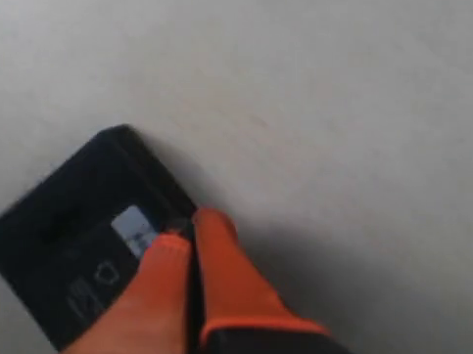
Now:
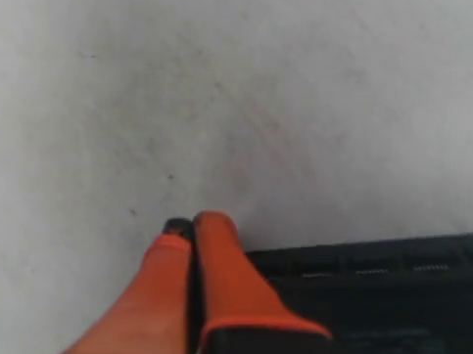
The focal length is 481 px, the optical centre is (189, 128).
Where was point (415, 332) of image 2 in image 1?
out of view
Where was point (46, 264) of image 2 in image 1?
out of view
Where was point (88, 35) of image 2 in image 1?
out of view
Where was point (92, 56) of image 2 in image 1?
out of view
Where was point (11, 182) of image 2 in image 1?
out of view
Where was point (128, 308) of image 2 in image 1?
on the gripper
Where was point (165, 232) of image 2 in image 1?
on the gripper
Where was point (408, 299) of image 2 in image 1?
out of view
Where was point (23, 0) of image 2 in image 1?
out of view
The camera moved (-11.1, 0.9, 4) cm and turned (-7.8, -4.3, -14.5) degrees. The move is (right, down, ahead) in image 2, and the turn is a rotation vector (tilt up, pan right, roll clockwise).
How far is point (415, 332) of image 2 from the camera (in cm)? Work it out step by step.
Match in image 1: out of view, so can't triangulate
Depth by eye ≈ 12.0 cm
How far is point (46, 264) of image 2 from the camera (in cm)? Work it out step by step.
Match in image 1: out of view, so can't triangulate
Depth by eye ≈ 16.4 cm
